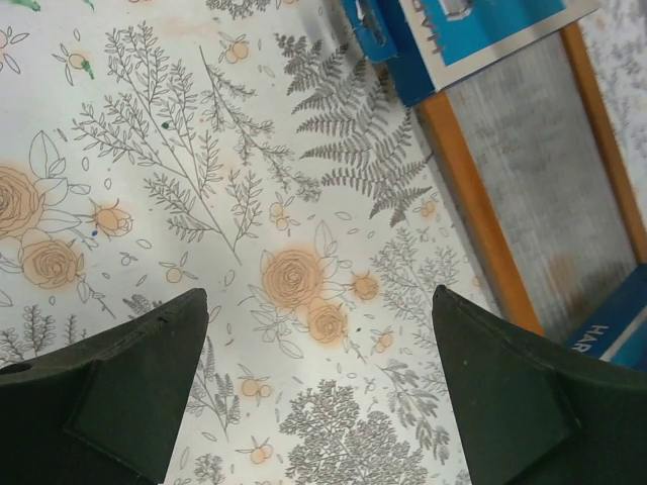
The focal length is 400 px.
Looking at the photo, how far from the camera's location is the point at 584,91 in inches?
14.05

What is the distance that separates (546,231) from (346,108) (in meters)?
0.222

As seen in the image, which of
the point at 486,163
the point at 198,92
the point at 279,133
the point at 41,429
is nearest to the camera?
the point at 41,429

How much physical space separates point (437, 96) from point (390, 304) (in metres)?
0.157

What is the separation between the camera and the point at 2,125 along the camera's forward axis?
208mm

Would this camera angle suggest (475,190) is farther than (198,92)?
Yes

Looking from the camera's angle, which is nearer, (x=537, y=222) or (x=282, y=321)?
(x=282, y=321)

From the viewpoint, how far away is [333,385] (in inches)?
11.22

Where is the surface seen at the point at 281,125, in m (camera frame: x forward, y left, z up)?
(0.266, 0.028, 0.081)

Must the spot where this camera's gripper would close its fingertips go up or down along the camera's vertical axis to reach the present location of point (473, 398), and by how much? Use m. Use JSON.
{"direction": "down", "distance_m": 0.023}

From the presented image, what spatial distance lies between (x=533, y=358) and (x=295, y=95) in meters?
0.234

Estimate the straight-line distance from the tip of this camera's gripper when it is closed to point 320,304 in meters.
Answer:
0.133

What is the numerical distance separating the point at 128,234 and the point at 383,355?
0.195 meters

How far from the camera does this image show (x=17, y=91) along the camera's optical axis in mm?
210

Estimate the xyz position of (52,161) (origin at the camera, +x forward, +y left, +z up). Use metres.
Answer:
(0.217, 0.150, 0.047)

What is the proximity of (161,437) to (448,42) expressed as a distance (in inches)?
10.07

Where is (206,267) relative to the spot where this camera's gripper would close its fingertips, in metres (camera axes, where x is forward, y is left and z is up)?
(0.100, 0.072, 0.006)

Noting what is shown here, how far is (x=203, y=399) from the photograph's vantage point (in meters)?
0.251

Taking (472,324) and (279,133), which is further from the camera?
(279,133)

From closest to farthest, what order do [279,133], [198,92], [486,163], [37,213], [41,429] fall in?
[41,429]
[37,213]
[198,92]
[279,133]
[486,163]

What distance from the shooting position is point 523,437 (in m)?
0.082

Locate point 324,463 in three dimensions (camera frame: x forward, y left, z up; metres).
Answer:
(0.284, 0.000, -0.156)

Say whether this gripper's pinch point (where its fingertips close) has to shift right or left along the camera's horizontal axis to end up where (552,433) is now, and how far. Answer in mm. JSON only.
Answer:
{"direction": "right", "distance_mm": 43}

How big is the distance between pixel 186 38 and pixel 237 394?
0.744 ft

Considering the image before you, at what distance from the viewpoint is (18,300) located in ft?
0.696

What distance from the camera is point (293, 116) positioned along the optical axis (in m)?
0.269

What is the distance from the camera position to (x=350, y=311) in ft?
0.948
